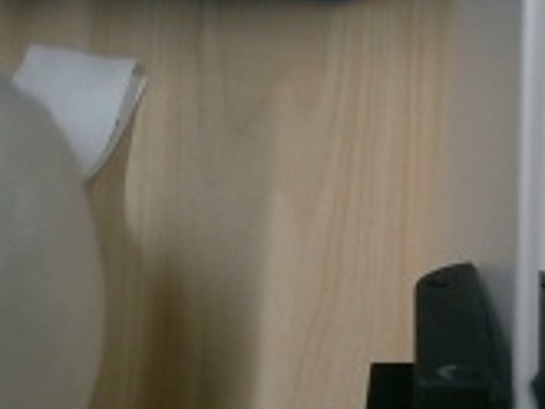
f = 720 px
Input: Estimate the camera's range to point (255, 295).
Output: 21.9 centimeters
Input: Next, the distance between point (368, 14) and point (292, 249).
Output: 8.4 centimeters
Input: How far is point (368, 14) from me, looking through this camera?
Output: 24.4 centimeters
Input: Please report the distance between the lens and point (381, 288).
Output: 21.7 centimeters
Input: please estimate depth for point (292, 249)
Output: 22.2 centimeters
